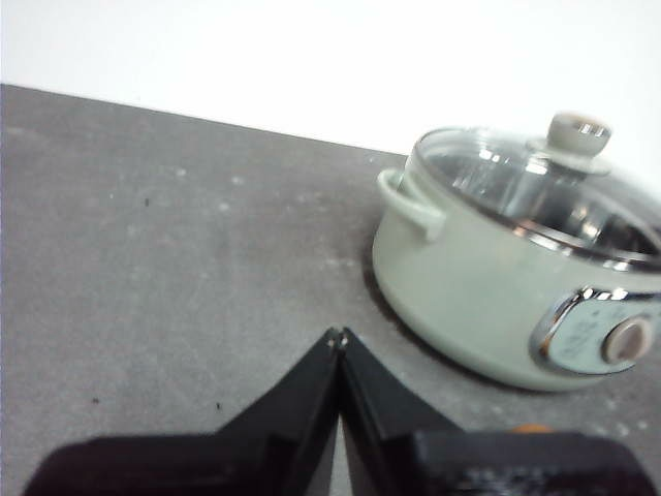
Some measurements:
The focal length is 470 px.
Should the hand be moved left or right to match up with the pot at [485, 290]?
right

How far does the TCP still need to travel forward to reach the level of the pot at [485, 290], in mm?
187 millimeters

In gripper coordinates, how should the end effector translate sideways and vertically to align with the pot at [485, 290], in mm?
105 millimeters right, 73 millimeters down

